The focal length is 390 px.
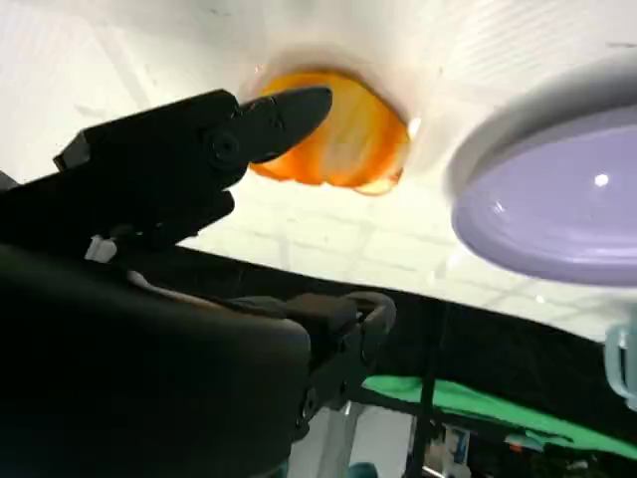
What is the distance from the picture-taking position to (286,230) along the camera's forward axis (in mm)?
431

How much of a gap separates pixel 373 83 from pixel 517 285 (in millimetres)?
306

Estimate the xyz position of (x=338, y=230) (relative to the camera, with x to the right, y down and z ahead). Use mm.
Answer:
(20, -13, 397)

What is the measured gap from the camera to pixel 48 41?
23.8 centimetres

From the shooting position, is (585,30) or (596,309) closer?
(585,30)

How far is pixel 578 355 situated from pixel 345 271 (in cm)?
62.1

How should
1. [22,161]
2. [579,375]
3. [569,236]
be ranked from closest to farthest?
[569,236] < [22,161] < [579,375]

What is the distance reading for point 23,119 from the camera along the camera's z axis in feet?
1.095

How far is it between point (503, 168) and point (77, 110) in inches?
12.27

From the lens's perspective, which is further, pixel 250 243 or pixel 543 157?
pixel 250 243

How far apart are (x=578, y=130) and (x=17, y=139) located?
46.1 centimetres

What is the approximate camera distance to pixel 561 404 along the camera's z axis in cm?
77.8

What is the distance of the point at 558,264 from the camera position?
311mm

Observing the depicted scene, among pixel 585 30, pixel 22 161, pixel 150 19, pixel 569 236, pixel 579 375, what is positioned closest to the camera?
pixel 585 30

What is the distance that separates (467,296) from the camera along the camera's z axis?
0.484 m

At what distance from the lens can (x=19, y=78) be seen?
0.279 meters

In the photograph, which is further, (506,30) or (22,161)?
(22,161)

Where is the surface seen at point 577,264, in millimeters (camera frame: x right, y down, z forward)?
(205, 17, 306)

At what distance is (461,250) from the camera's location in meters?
0.371

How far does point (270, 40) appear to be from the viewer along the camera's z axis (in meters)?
0.200

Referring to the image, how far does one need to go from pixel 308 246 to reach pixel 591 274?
0.277 m

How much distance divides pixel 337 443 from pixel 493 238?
145.0 centimetres

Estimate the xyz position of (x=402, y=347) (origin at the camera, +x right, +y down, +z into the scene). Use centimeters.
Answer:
(17.1, 21.3, 79.5)
